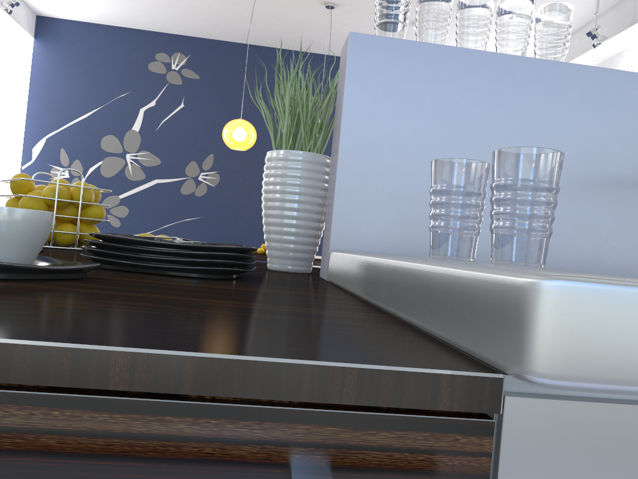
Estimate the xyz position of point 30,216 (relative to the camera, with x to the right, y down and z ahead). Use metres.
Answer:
(-0.28, -0.02, 0.54)

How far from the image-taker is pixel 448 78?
1010mm

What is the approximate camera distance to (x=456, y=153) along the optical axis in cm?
101

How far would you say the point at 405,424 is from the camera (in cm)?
28

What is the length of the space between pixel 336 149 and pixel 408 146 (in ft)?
0.43

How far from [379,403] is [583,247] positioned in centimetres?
90

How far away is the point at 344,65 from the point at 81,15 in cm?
703

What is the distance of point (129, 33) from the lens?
7.13 m

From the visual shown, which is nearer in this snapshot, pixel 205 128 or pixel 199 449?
pixel 199 449

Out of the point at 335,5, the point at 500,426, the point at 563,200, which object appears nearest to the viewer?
the point at 500,426

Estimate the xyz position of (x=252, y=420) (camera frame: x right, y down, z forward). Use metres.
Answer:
(-0.03, 0.09, 0.27)

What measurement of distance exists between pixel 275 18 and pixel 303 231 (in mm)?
5872

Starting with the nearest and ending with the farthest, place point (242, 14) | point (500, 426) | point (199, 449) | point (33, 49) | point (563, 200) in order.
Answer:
point (199, 449) → point (500, 426) → point (563, 200) → point (242, 14) → point (33, 49)

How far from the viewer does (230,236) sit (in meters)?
7.27

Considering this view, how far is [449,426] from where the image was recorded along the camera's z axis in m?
0.28

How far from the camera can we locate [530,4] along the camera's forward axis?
3.44 ft

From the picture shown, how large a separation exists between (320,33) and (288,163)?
6069mm

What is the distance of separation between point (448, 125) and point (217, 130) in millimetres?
6553

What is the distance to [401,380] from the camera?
28cm

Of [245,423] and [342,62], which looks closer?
[245,423]

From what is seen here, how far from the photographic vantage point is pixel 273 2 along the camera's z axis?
235 inches

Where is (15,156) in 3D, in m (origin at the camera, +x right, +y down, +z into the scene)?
(-3.98, -1.08, 7.25)

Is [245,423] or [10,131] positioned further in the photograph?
[10,131]
